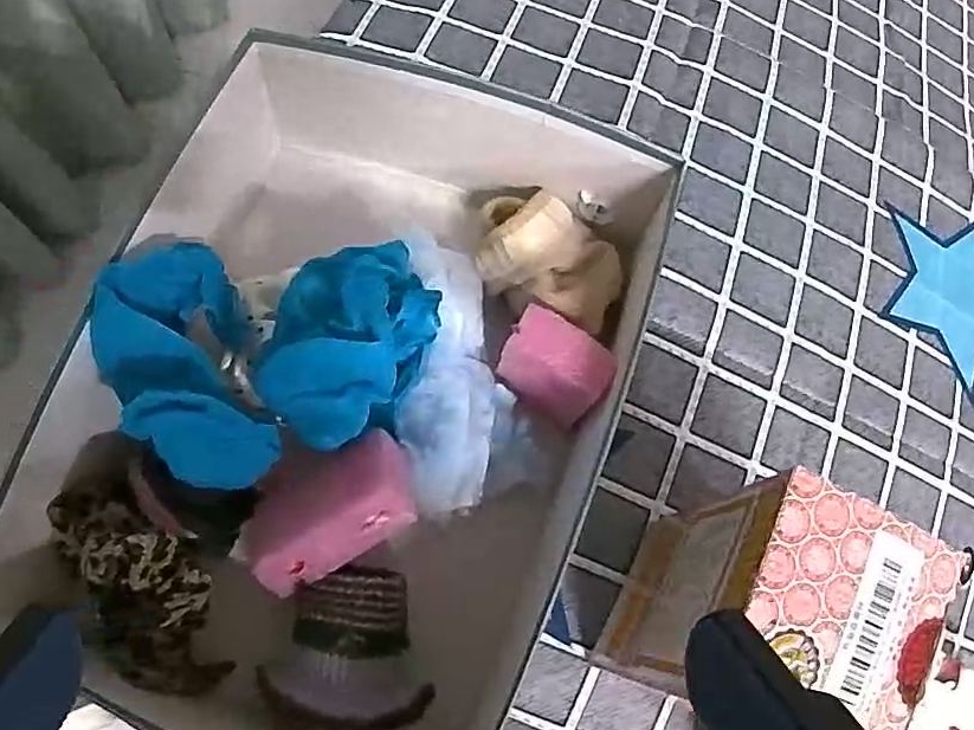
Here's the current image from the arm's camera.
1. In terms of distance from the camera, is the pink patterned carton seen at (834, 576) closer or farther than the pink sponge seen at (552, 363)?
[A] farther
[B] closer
[B]
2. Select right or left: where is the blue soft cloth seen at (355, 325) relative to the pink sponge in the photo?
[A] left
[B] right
[A]
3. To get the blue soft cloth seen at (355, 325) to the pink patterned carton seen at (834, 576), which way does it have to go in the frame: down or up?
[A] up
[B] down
[B]
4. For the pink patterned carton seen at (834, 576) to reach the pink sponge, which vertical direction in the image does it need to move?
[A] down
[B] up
[B]
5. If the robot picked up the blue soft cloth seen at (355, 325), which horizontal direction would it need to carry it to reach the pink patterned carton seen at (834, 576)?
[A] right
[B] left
[A]
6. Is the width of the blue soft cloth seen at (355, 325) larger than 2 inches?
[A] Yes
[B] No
[A]
